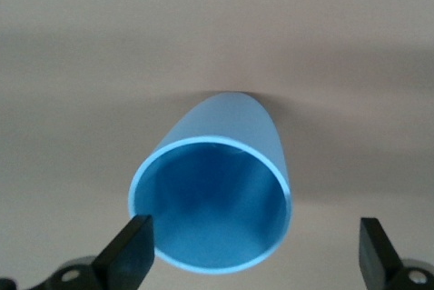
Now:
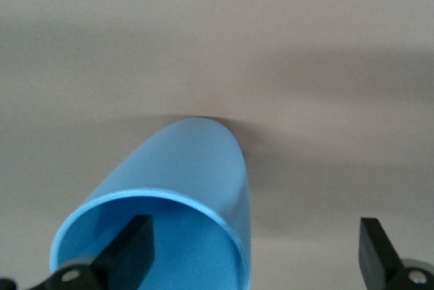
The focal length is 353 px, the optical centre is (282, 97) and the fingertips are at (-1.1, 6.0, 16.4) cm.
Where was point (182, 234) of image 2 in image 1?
[224, 192]
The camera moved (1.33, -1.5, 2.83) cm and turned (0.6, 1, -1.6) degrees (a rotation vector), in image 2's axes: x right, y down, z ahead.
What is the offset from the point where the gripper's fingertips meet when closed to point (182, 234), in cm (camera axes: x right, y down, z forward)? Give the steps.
Match in image 1: (224, 192)
Lens distortion: small
Corrected for the turn = (224, 192) rotated by (-0.6, -1, 1.6) degrees = (215, 195)
Disparity in y = 195 - 234 = -39 px
Pixels from centre = 195 - 97 = 98 px
Depth = (focal length × move down - pixels from centre × move ahead) / disparity = (353 × (-1.5) - 98 × 2.83) / (-39) = (-529.5 - 277.34) / (-39) = -806.84 / (-39) = 20.7 cm
Right of the camera = (x - centre x) × depth / focal length = (182 - 282) × 20.7 / 353 = -5.9 cm
Down from the camera = (y - centre y) × depth / focal length = (234 - 97) × 20.7 / 353 = 8.0 cm
From the fingertips = (right, down, depth) - fingertips = (-5.9, 8.0, 20.7) - (-1.1, 6.0, 16.4) = (-4.8, 2.0, 4.3) cm
Between the fingers? no
